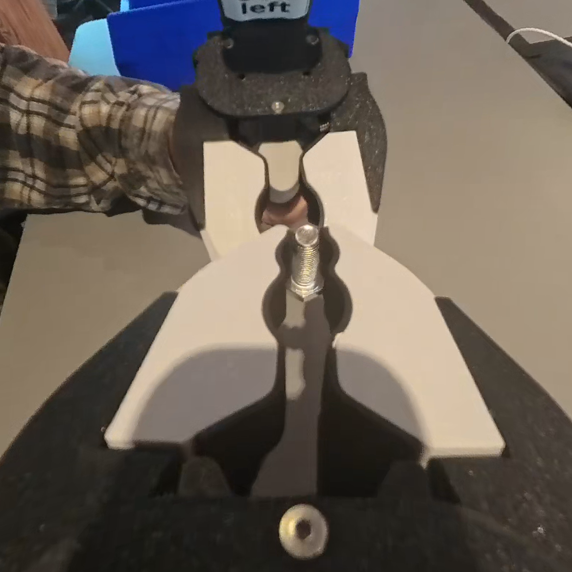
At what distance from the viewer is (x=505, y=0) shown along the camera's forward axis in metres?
0.53

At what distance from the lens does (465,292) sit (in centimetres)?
30.5

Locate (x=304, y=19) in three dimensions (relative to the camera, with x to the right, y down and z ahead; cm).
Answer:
(1.0, -13.0, 18.1)

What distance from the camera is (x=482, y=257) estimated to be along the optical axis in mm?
319

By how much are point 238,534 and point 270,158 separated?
0.17 metres

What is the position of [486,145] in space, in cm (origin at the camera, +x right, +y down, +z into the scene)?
(20.8, -14.7, 38.4)

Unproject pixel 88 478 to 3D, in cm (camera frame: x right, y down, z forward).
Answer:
(-2.8, 2.8, 6.2)

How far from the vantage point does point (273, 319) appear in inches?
4.01

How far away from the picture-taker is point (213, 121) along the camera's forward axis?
0.18 metres

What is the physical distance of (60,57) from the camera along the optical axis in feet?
2.44

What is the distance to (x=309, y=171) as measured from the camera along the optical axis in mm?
170

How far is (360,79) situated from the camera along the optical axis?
180mm

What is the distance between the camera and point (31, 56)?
1.101 feet
